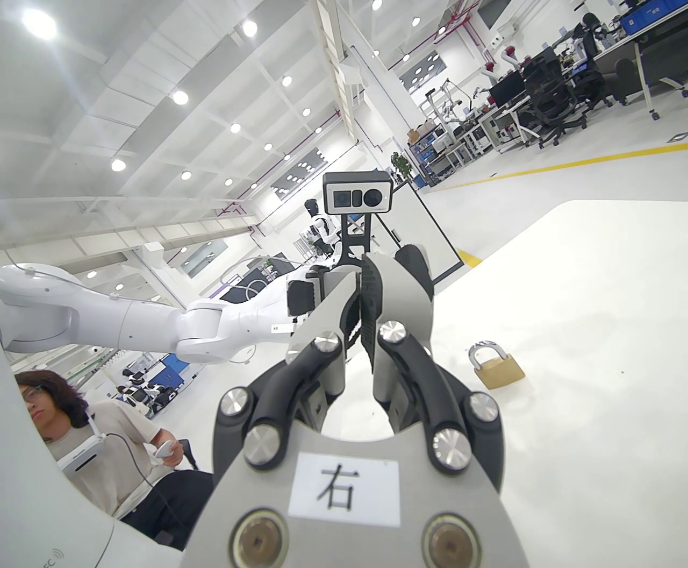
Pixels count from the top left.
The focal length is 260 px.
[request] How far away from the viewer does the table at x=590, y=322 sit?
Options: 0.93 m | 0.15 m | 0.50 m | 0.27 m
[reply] 0.27 m
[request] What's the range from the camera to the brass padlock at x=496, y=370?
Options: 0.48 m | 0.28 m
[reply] 0.28 m
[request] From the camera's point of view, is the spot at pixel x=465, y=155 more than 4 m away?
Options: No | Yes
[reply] Yes
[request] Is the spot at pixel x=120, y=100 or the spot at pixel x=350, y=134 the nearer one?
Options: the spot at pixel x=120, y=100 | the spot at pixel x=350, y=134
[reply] the spot at pixel x=120, y=100
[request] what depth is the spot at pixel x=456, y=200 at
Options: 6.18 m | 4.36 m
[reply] 4.36 m
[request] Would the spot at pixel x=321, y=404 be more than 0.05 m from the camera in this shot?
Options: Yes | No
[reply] Yes
